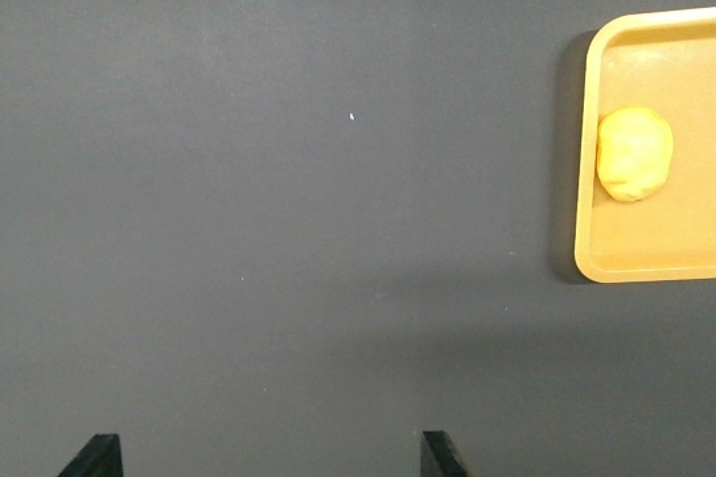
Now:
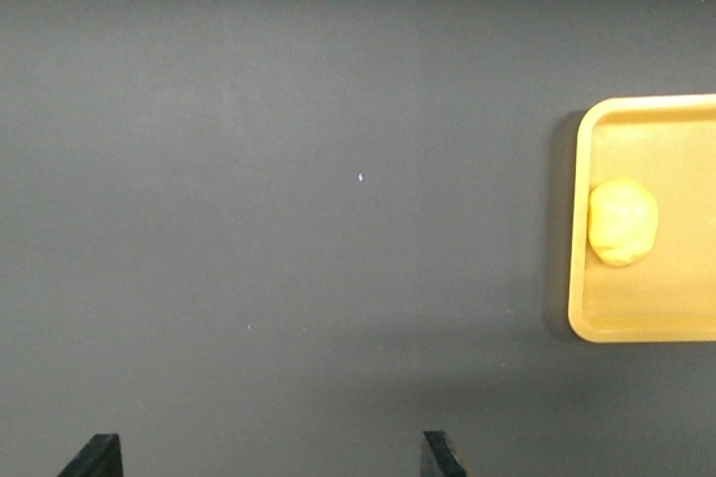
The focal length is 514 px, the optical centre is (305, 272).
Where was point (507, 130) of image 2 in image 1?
[510, 57]
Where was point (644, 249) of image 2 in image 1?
[656, 182]
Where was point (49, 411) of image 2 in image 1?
[48, 370]
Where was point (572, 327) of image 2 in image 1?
[579, 267]
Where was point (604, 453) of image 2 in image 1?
[610, 395]
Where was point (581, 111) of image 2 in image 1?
[591, 31]
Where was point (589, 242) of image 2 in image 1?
[598, 177]
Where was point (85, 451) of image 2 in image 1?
on the gripper
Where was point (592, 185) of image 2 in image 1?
[602, 114]
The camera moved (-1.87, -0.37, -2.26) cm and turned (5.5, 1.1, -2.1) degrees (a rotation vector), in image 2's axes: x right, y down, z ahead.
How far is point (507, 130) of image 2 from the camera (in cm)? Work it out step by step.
Match in image 1: (510, 57)
Lens distortion: small
Without the rotation = (510, 57) rotated by (-5.5, -1.1, 2.1) degrees = (499, 121)
Shift in y = 121 - 130 = -9 px, too small to triangulate
Depth ≈ 56.5 cm
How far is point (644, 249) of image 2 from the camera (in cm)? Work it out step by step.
Match in image 1: (656, 182)
Lens distortion: small
Without the rotation = (656, 182) rotated by (-5.5, -1.1, 2.1) degrees = (640, 245)
Shift in x = 640 - 644 = -4 px, too small to triangulate
Depth ≈ 53.1 cm
